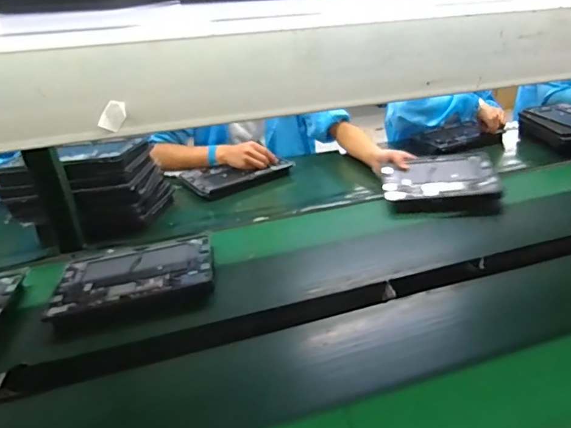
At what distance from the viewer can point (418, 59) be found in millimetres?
261

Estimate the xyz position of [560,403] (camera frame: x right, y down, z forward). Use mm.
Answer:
(340, 233, 533)

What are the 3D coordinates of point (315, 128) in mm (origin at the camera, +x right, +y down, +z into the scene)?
(100, -262, 1373)

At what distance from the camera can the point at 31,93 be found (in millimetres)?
248

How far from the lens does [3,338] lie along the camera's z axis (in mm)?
813

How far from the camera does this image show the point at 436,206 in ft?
3.21

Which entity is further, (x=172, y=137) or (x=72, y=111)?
(x=172, y=137)

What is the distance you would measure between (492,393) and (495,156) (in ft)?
2.97

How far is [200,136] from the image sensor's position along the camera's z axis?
1389 mm

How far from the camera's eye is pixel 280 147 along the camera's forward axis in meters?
1.44

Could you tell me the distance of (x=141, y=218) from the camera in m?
1.06

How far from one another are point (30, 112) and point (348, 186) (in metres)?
1.07

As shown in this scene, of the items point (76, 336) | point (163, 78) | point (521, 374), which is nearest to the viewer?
point (163, 78)

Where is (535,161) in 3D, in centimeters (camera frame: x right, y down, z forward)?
(71.8, -15.2, 120.1)

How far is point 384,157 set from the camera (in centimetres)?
111.2

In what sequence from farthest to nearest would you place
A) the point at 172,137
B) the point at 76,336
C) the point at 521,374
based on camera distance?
the point at 172,137, the point at 76,336, the point at 521,374

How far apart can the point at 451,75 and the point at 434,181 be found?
2.594 ft

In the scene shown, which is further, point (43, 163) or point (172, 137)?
point (172, 137)

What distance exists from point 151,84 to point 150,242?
30.90 inches

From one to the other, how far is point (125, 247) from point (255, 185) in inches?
14.65

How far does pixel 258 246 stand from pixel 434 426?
506 mm

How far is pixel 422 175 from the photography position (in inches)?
41.37

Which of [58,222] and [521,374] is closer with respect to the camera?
[521,374]
